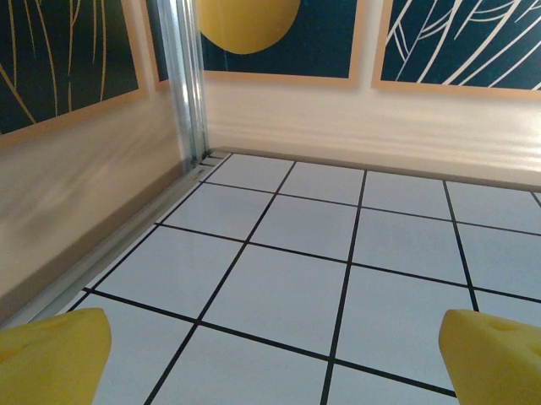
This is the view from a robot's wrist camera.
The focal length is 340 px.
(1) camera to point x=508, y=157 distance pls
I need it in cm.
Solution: roughly 42.9 cm
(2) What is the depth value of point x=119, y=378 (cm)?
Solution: roughly 21.1 cm
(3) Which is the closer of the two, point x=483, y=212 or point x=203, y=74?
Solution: point x=483, y=212
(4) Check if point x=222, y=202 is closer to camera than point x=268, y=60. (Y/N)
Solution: Y
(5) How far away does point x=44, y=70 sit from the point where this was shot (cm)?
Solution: roughly 30.7 cm
